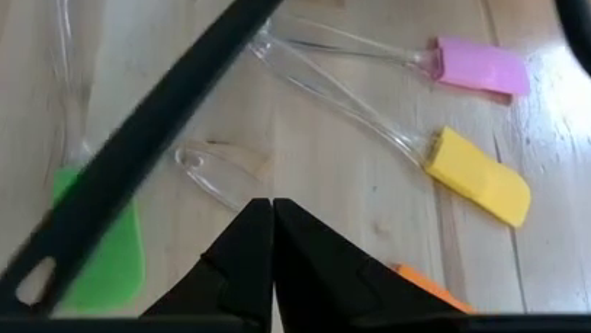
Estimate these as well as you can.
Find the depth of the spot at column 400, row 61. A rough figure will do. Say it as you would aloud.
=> twenty-eight centimetres
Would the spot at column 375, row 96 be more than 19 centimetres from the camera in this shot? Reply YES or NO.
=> YES
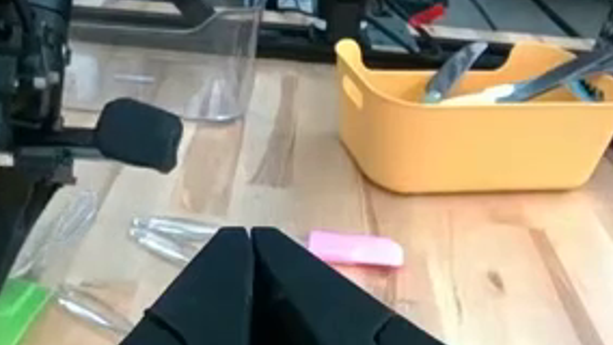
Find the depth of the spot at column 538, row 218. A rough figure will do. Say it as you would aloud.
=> fifty-two centimetres
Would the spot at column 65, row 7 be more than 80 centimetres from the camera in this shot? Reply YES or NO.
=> NO
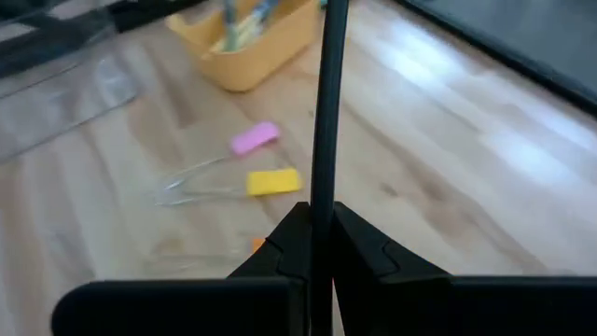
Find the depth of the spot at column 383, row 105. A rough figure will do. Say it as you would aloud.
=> forty centimetres
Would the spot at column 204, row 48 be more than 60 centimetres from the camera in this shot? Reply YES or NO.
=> NO
